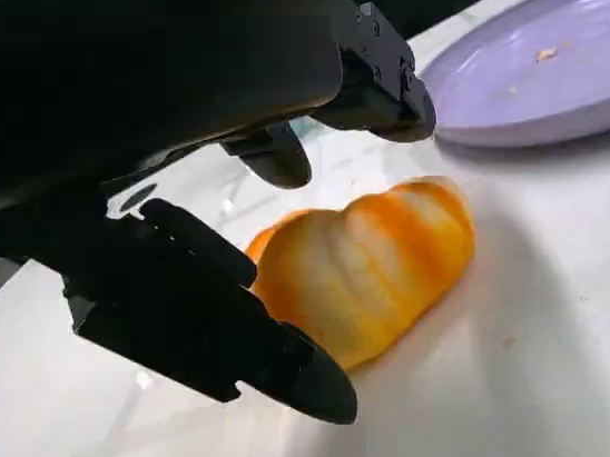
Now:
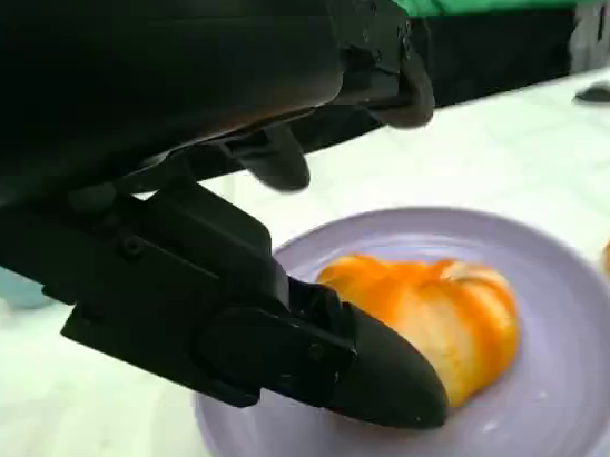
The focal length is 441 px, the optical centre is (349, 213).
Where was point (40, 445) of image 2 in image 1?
[309, 199]
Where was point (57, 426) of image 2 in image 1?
[316, 190]
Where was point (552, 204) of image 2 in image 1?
out of view
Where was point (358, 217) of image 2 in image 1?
[527, 1]
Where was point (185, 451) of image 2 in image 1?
[415, 172]
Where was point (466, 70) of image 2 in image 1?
out of view
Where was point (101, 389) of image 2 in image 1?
[340, 168]
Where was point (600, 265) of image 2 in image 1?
out of view
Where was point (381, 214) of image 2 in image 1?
out of view
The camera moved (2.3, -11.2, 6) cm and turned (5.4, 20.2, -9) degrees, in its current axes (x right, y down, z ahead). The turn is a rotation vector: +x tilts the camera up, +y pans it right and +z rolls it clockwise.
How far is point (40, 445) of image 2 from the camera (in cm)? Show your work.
Same point in image 1: (309, 199)
Lens distortion: small
Corrected for the turn = (309, 199) rotated by (-5.4, -20.2, 9) degrees = (140, 222)
Disparity in y = 222 - 445 = -223 px
Pixels from centre = 222 - 213 = 9 px
Depth = (focal length × move down - pixels from centre × move ahead) / disparity = (441 × (-11.2) - 9 × 6) / (-223) = (-4939.2 - 54) / (-223) = -4993.2 / (-223) = 22.4 cm
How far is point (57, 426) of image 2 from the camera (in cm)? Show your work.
Same point in image 1: (316, 190)
Lens distortion: small
Corrected for the turn = (316, 190) rotated by (-5.4, -20.2, 9) degrees = (150, 213)
Disparity in y = 213 - 426 = -213 px
Pixels from centre = 213 - 213 = 0 px
Depth = (focal length × move down - pixels from centre × move ahead) / disparity = (441 × (-11.2) - 0 × 6) / (-213) = (-4939.2 - 0) / (-213) = -4939.2 / (-213) = 23.2 cm
